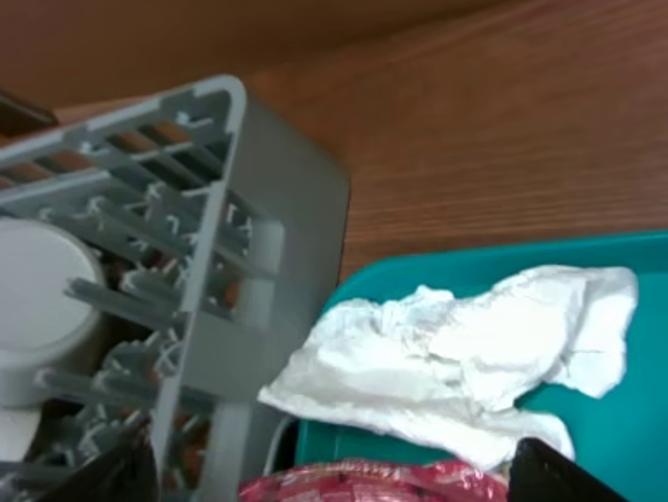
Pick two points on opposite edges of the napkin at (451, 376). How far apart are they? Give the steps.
Physical size ≈ 16.3 cm
Edges: (266, 403), (626, 352)
Size in pixels = √((626 − 266)² + (403 − 352)²) = 364 px
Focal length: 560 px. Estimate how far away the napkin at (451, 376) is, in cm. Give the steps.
Distance from the camera = focal length × physical size ÷ size in pixels = 560 × 16.3 ÷ 364 = 25.1 cm
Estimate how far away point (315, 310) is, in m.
0.323
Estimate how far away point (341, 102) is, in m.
0.405
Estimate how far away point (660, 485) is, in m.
0.220
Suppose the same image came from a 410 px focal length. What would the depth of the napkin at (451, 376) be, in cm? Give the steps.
Distance from the camera = focal length × physical size ÷ size in pixels = 410 × 16.3 ÷ 364 = 18.4 cm
